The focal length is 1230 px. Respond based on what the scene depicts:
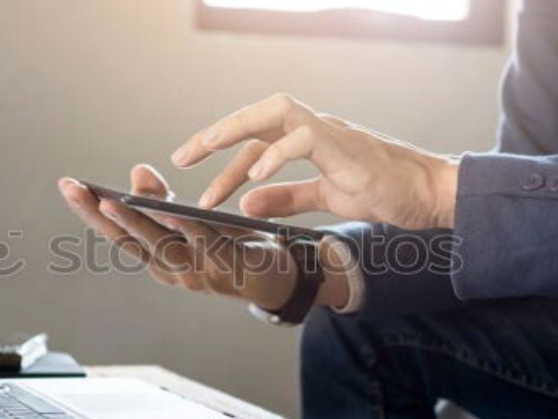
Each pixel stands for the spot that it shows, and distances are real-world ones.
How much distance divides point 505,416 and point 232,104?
1270 mm

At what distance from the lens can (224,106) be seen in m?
2.44

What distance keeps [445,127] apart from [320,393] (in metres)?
1.36

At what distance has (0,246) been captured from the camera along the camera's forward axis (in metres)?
2.28

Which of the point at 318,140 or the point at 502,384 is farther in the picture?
the point at 502,384

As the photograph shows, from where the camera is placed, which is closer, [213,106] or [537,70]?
[537,70]

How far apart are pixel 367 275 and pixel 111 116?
4.03 feet

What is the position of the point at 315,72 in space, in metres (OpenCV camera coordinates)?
(0.07, -0.28, 2.51)

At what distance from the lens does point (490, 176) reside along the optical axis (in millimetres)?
981

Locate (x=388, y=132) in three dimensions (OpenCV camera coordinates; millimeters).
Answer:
(226, -159, 2573)

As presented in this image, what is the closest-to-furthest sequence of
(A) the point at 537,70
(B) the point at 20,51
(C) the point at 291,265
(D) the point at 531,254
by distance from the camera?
(D) the point at 531,254 < (C) the point at 291,265 < (A) the point at 537,70 < (B) the point at 20,51

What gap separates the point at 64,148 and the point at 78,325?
1.11 feet

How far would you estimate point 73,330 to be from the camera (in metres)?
2.34

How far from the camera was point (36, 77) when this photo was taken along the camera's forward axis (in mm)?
2318

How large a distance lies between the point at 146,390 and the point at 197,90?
1447 mm

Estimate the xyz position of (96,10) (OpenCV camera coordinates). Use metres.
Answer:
(-0.35, -0.38, 2.35)

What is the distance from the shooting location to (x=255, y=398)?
2459mm

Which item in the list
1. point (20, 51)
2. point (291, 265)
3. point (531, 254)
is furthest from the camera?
point (20, 51)

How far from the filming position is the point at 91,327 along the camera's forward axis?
92.7 inches

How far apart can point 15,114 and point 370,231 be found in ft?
3.89

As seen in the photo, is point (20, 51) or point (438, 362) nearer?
point (438, 362)

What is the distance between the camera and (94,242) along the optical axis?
2412 millimetres

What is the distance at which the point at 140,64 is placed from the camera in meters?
2.39
